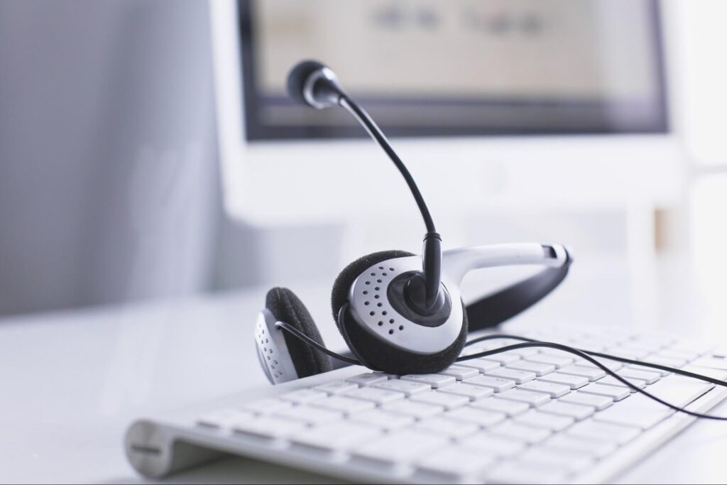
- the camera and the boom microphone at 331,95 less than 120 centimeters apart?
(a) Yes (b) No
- (a)
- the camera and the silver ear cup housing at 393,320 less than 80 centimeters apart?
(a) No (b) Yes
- (b)
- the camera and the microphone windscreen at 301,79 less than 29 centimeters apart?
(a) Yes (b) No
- (b)
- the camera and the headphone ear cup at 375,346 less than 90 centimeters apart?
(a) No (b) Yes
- (b)
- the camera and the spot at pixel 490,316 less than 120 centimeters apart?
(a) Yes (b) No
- (a)
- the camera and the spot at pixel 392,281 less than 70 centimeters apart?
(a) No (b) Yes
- (b)
